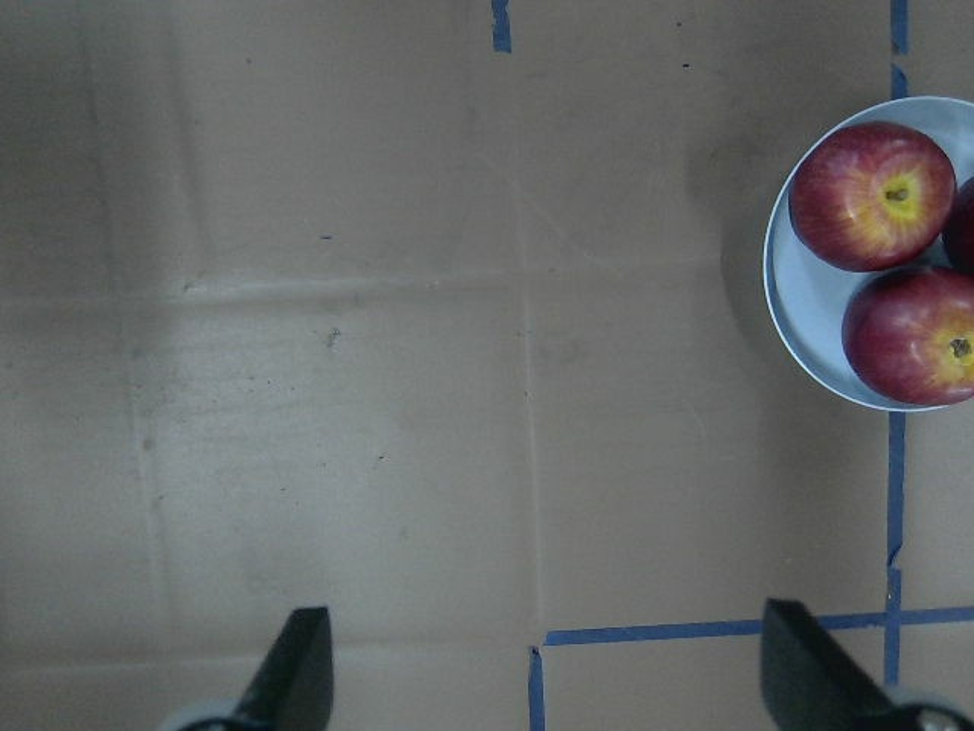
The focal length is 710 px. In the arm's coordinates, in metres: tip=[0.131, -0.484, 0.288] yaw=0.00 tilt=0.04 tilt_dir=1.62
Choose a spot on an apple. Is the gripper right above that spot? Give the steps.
Apple: pixel (871, 198)
Going straight down, the gripper lands at: (514, 430)
Gap right in the image: about 0.182 m
Gap up in the image: about 0.126 m
Image right, in the arm's axes = (cos(yaw), sin(yaw)) = (cos(0.00), sin(0.00)) = (1.000, 0.000)
Image up, in the arm's axes = (-sin(yaw), cos(yaw)) = (0.000, 1.000)
Move = gap right * image right + gap up * image up = 0.182 * (1.000, 0.000) + 0.126 * (0.000, 1.000) = (0.182, 0.126) m
New position = tip + move = (0.131, -0.484) + (0.182, 0.126) = (0.313, -0.358) m
Length of the move = sqrt(0.182^2 + 0.126^2) = 0.221 m
Lined up (within 0.02 m)? 0.221 >= 0.02, so no
